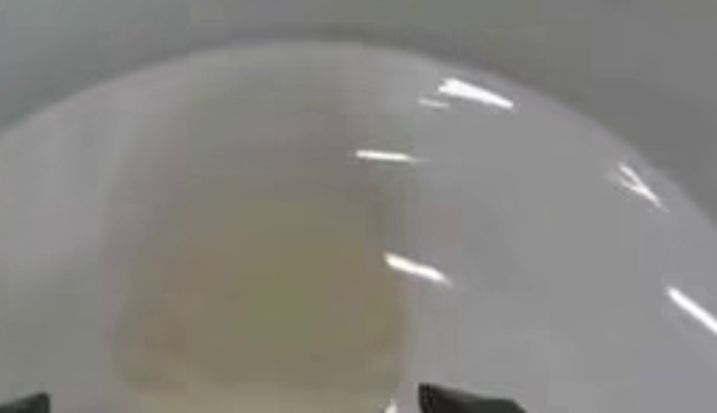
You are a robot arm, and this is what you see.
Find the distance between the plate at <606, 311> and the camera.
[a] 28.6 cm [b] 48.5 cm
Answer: a
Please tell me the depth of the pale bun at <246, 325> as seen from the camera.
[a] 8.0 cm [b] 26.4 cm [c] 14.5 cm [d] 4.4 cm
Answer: b
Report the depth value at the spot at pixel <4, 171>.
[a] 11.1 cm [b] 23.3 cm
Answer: b
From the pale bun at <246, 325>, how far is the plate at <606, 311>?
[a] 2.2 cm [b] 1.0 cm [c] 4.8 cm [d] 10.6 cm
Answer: d
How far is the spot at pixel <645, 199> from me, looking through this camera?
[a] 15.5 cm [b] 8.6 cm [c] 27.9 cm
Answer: c
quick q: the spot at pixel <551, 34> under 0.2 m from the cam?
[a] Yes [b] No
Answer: b
